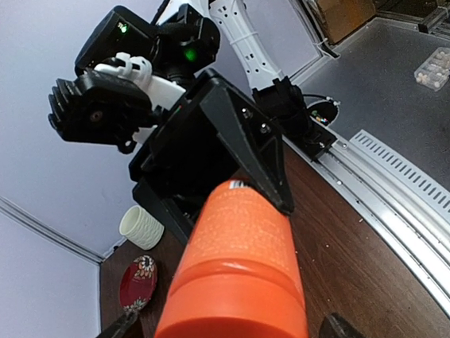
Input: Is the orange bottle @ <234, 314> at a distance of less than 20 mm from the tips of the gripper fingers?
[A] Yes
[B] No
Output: [B] No
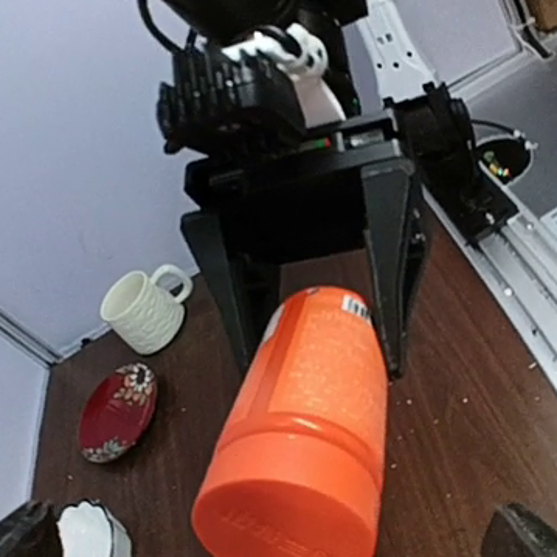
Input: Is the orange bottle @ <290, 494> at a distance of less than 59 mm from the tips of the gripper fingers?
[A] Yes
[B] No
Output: [A] Yes
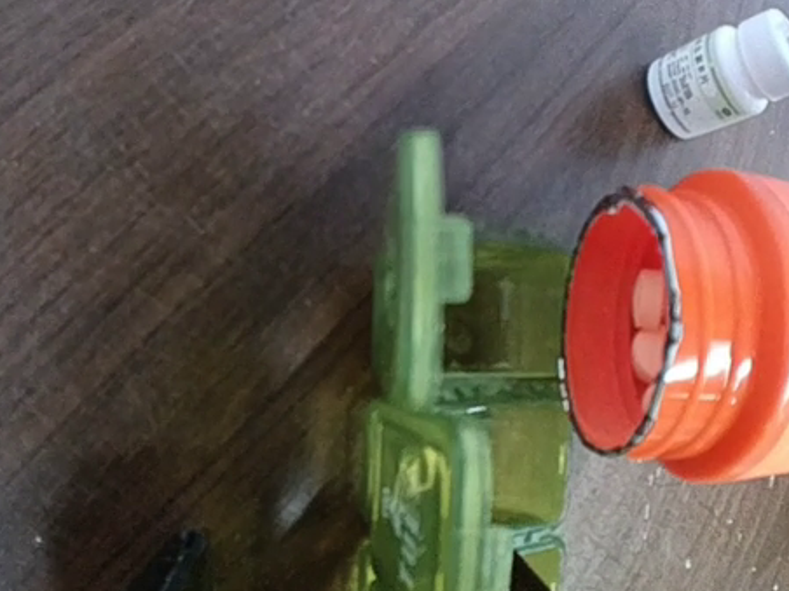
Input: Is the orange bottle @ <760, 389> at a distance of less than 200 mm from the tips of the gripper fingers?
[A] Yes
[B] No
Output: [A] Yes
